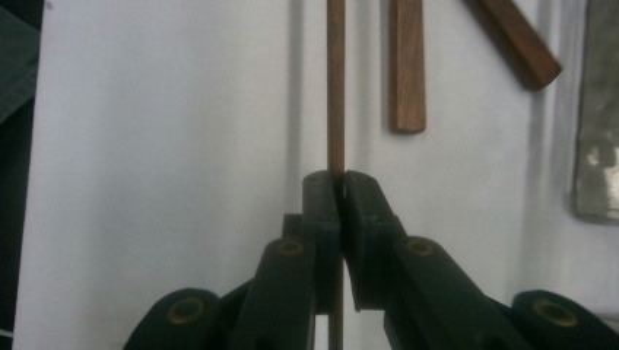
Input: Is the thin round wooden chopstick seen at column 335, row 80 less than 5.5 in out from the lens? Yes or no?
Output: Yes
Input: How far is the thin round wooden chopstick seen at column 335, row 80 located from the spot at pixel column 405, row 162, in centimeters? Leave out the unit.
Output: 7.1
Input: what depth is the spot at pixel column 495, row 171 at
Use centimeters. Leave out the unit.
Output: 15.5
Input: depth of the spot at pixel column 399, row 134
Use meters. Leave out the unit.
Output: 0.150
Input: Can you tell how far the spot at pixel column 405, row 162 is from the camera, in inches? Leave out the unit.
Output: 5.9
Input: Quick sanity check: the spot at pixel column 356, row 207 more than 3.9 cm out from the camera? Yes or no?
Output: Yes
